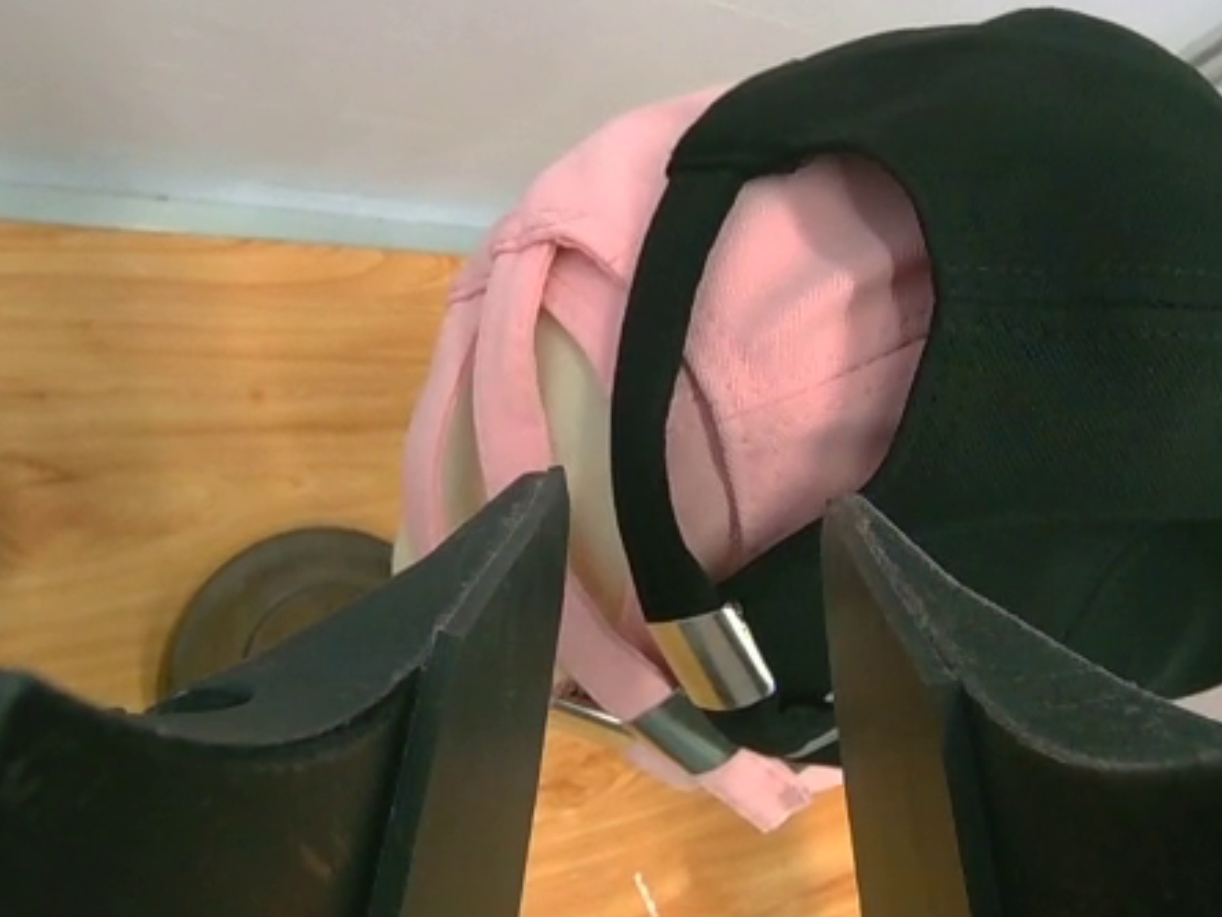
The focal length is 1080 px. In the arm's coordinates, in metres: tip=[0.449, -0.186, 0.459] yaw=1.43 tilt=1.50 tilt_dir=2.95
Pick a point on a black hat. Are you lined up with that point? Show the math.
Black hat: at (1171, 441)
Spot straight below the gripper: (69, 896)
Error right in the picture ~ 0.074 m
Error up in the picture ~ 0.025 m
Picture right, in the arm's axes = (cos(yaw), sin(yaw)) = (cos(1.43), sin(1.43)) = (0.140, 0.990)
Picture up, in the arm's axes = (-sin(yaw), cos(yaw)) = (-0.990, 0.140)
Move = error right * picture right + error up * picture up = 0.074 * (0.140, 0.990) + 0.025 * (-0.990, 0.140) = (-0.014, 0.077) m
New position = tip + move = (0.449, -0.186) + (-0.014, 0.077) = (0.435, -0.109) m
Length of the move = sqrt((-0.014)**2 + 0.077**2) = 0.078 m
Lined up (within 0.02 m)? 0.078 >= 0.02, so no
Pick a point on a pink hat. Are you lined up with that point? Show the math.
Pink hat: at (810, 318)
Spot straight below the gripper: (69, 896)
Error right in the picture ~ 0.030 m
Error up in the picture ~ 0.053 m
Picture right, in the arm's axes = (cos(yaw), sin(yaw)) = (cos(1.43), sin(1.43)) = (0.140, 0.990)
Picture up, in the arm's axes = (-sin(yaw), cos(yaw)) = (-0.990, 0.140)
Move = error right * picture right + error up * picture up = 0.030 * (0.140, 0.990) + 0.053 * (-0.990, 0.140) = (-0.048, 0.037) m
New position = tip + move = (0.449, -0.186) + (-0.048, 0.037) = (0.401, -0.149) m
Length of the move = sqrt((-0.048)**2 + 0.037**2) = 0.061 m
Lined up (within 0.02 m)? 0.061 >= 0.02, so no
